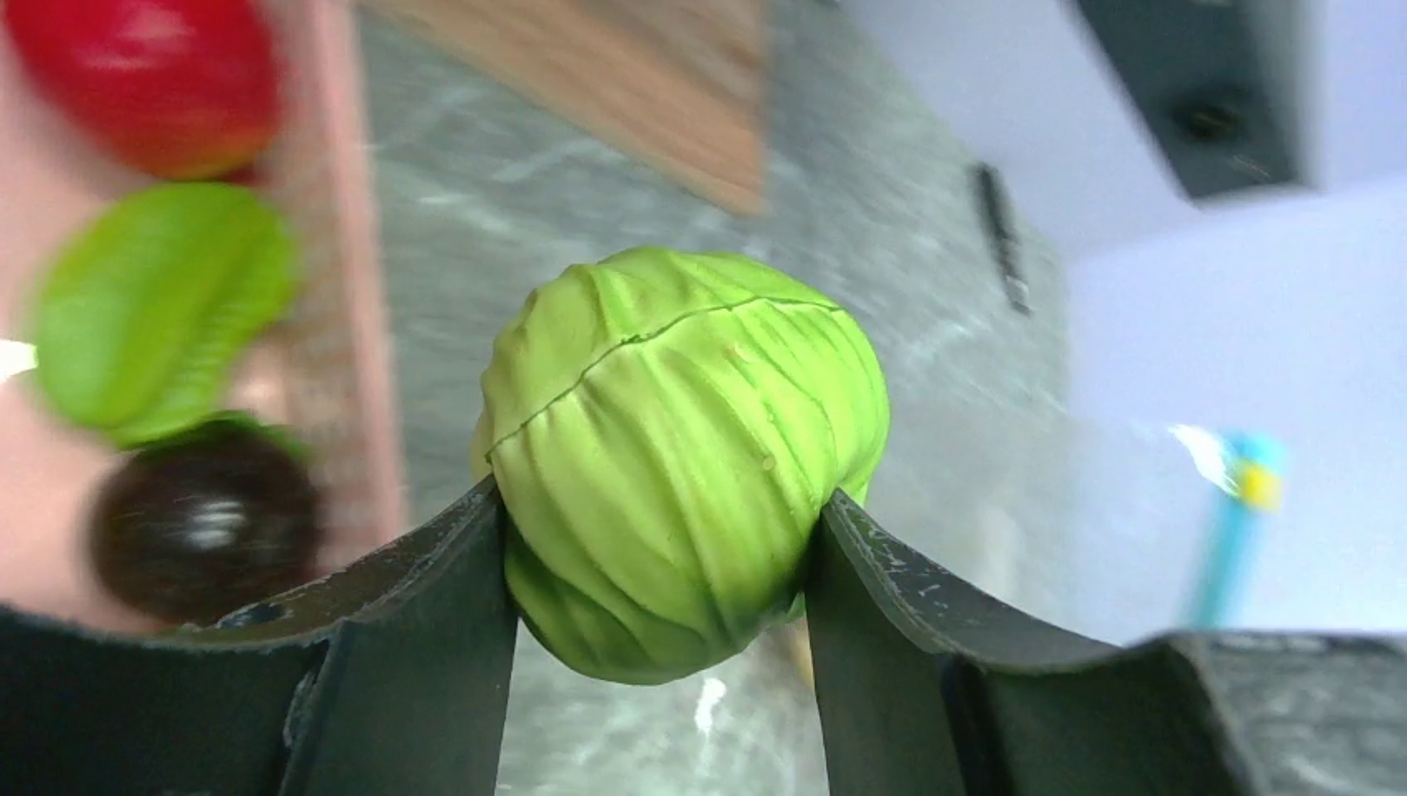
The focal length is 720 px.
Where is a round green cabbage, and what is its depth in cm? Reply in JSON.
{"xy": [686, 398], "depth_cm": 11.1}
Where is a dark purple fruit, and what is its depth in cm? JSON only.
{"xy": [203, 523], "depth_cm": 20.7}
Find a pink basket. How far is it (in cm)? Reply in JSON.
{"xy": [314, 380], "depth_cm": 25.4}
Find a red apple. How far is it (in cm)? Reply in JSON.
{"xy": [153, 70], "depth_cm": 20.5}
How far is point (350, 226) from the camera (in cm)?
22.8
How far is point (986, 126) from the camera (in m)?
0.76
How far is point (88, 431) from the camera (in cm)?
20.6
